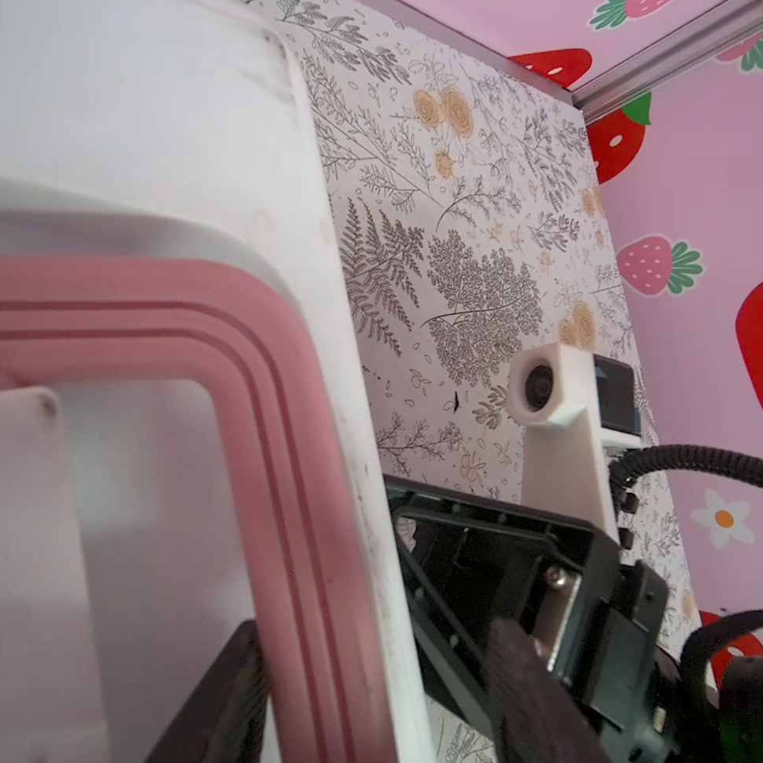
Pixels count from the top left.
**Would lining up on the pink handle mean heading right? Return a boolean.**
False

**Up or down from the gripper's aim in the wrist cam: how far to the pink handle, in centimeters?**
Up by 5.6 centimeters.

